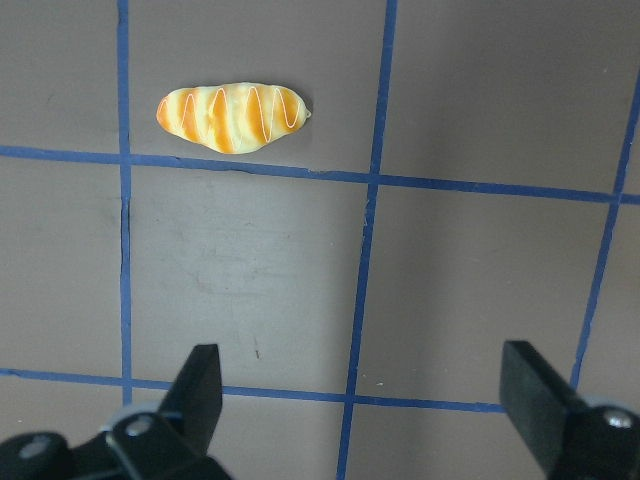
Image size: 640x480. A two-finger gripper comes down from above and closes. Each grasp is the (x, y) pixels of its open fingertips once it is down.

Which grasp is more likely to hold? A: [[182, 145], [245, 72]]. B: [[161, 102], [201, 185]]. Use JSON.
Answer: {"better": "A", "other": "off_balance"}

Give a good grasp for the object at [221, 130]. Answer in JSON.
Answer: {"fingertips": [[228, 74], [239, 164]]}

